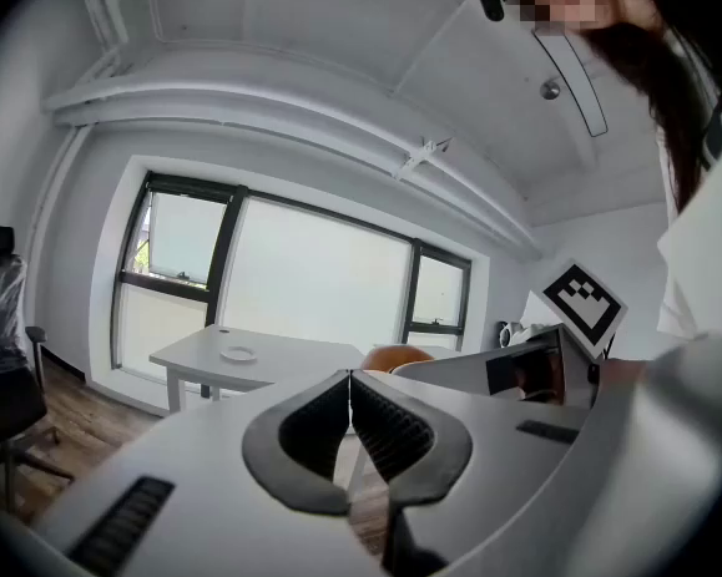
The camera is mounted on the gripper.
the point at (261, 257) vs the point at (521, 292) nearer camera	the point at (261, 257)
the point at (469, 187) camera depth	1.19 m
range to the point at (252, 173)	1.03 m
3D distance between the point at (375, 195) and the point at (469, 187)	0.72 m
farther item, the point at (228, 338) vs the point at (375, 195)	the point at (375, 195)
